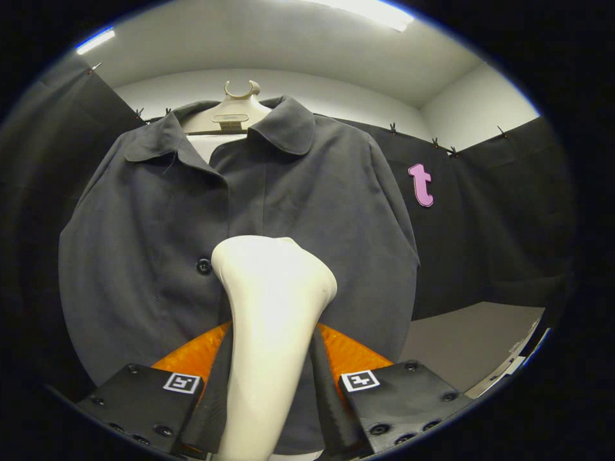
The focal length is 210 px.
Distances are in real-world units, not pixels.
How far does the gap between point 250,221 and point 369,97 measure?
2858mm

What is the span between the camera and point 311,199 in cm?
23.0

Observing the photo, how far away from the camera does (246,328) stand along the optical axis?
105 mm

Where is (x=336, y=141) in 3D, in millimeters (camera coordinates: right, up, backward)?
(45, 141, -268)

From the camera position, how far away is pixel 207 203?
7.83 inches

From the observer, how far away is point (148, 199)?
0.18 m

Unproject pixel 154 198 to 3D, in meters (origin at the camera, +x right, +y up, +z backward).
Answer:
(-0.168, 0.044, -0.187)

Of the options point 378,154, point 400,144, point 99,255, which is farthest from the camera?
point 400,144

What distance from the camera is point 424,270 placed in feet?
3.50

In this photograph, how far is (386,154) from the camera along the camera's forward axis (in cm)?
112.4

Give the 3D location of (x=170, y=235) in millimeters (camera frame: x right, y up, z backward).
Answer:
(-140, -5, -184)

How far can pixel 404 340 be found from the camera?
0.18 meters

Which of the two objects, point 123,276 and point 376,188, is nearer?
point 123,276

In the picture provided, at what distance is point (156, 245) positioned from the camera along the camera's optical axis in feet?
0.59

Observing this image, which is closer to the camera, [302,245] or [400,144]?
[302,245]

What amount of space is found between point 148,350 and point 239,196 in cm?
22.9

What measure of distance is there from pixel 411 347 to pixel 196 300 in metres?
0.39

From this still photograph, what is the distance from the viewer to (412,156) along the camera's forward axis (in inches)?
46.06

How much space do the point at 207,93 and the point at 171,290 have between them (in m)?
2.42

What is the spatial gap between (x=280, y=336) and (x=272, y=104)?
0.38m

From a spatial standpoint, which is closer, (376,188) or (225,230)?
(225,230)

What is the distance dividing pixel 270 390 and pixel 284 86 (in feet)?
8.76

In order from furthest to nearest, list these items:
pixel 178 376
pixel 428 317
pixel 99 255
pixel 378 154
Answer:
pixel 428 317 > pixel 378 154 > pixel 99 255 > pixel 178 376
